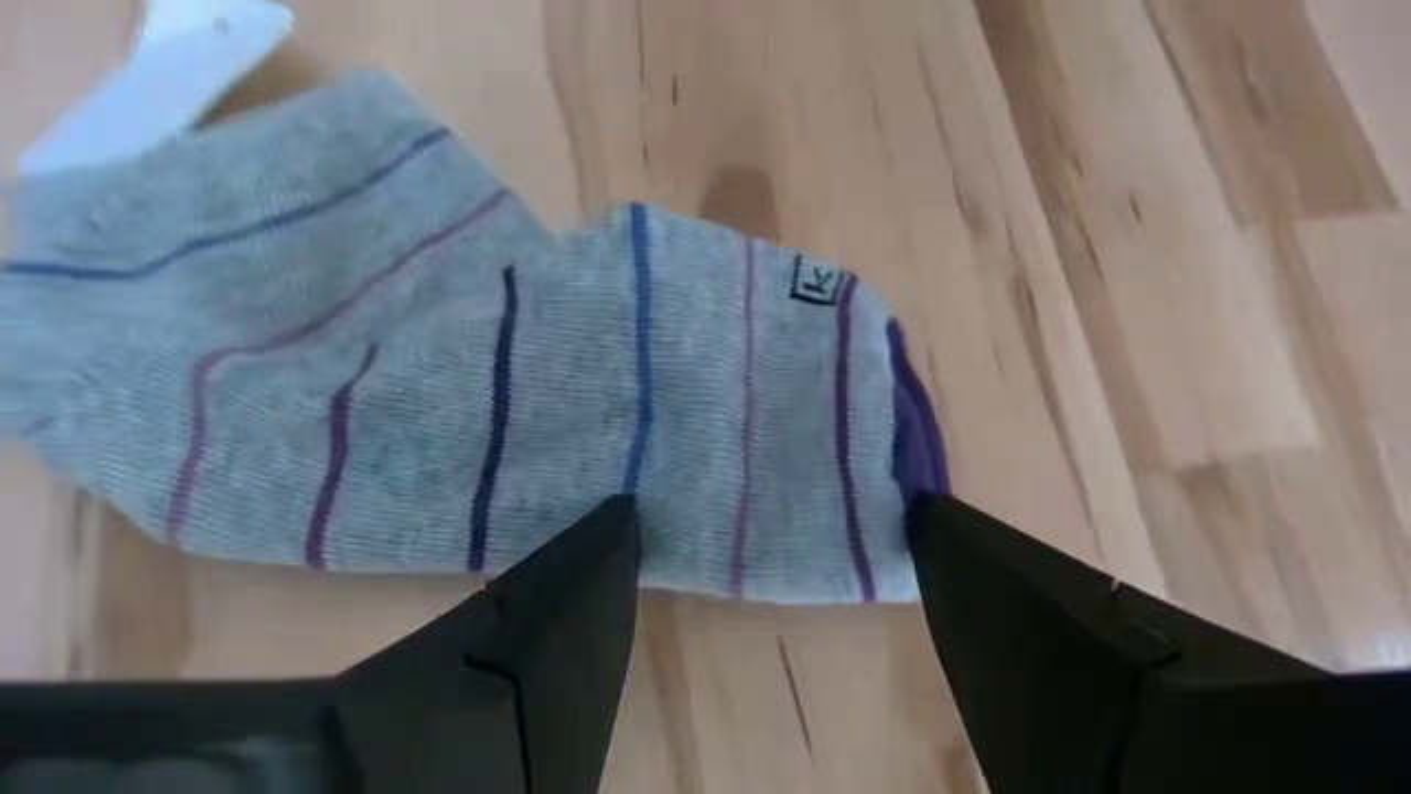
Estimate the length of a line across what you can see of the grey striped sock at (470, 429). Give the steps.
Real span ≈ 7.0 cm
Opposite edges: (461, 572), (489, 172)
Apparent span = √((489 - 461)² + (572 - 172)²) = 401 px
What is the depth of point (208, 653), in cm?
10.3
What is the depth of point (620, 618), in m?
0.089
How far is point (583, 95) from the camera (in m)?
0.141
